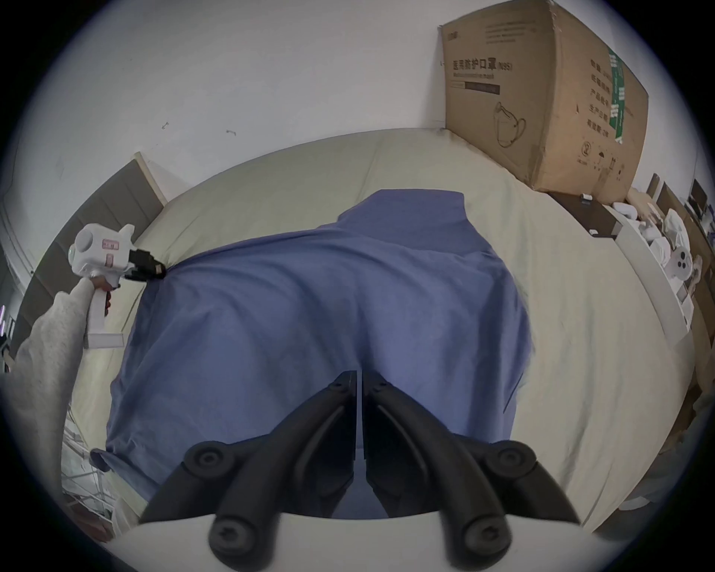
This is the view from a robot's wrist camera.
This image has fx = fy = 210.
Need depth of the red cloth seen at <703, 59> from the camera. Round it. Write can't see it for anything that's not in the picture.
can't see it

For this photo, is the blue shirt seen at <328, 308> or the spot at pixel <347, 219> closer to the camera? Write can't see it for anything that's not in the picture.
It looks like the blue shirt seen at <328, 308> is nearer.

